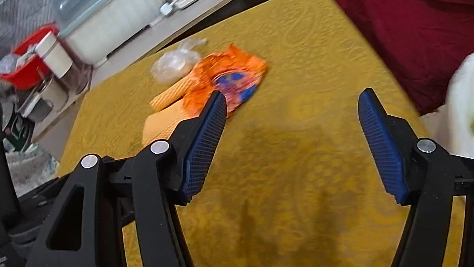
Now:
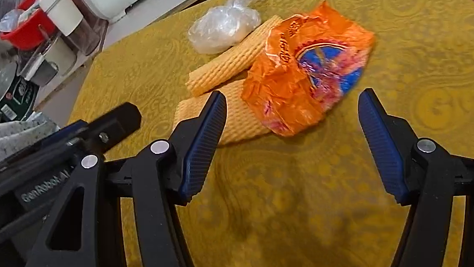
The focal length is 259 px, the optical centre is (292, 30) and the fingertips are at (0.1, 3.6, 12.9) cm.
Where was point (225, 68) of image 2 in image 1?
[175, 91]
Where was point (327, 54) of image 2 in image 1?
[234, 77]
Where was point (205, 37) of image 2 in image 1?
[162, 72]
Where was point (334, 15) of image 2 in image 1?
[238, 52]
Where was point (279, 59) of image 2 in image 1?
[199, 81]
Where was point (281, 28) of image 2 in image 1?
[203, 62]
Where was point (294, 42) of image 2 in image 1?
[212, 71]
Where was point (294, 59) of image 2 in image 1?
[210, 81]
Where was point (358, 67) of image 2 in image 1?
[254, 84]
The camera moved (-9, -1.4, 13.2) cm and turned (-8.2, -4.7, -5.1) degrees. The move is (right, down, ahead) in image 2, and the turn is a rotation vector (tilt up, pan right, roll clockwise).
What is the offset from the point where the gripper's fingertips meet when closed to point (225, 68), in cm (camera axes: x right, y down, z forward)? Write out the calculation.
In image 1: (175, 91)
Lens distortion: too large to triangulate
Depth by eye ~ 26.3 cm
Right of the camera ~ -7.0 cm
Down from the camera ~ 4.0 cm
Offset = (right, down, depth) - fingertips = (-7.0, 4.0, 26.3) - (0.1, 3.6, 12.9) = (-7.1, 0.4, 13.4) cm
Between the fingers? no
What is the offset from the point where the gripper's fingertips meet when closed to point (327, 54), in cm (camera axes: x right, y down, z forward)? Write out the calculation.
In image 1: (234, 77)
Lens distortion: small
Without the rotation = (234, 77) rotated by (8.2, 4.7, 5.1) degrees = (254, 35)
Parallax in x = 254 - 327 = -73 px
Pixels from centre = 254 - 292 = -38 px
Depth = (focal length * move right - pixels from centre * move ahead) / parallax = (259 * (-9) - (-38) * 13.2) / (-73) = (-2331 - (-501.6)) / (-73) = -1829.4 / (-73) = 25.1 cm
Right of the camera = (x - centre x) * depth / focal length = (327 - 292) * 25.1 / 259 = 3.4 cm
Down from the camera = (y - centre y) * depth / focal length = (54 - 30) * 25.1 / 259 = 2.3 cm
Offset = (right, down, depth) - fingertips = (3.4, 2.3, 25.1) - (0.1, 3.6, 12.9) = (3.3, -1.3, 12.2) cm
Between the fingers? no
